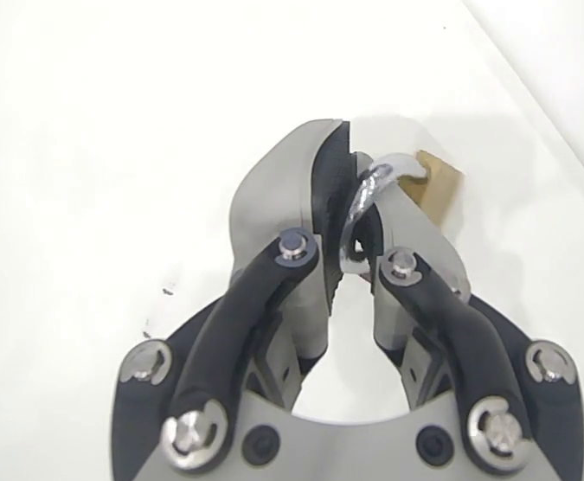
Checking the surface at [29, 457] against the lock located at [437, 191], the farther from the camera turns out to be the surface at [29, 457].
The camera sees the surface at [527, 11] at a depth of 13.0 cm.
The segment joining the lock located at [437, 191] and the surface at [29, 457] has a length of 25.3 cm.
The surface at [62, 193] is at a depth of 20.7 cm.
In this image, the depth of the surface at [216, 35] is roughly 16.8 cm.
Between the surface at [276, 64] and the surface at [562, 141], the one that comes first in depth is the surface at [562, 141].
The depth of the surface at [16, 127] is 20.7 cm.
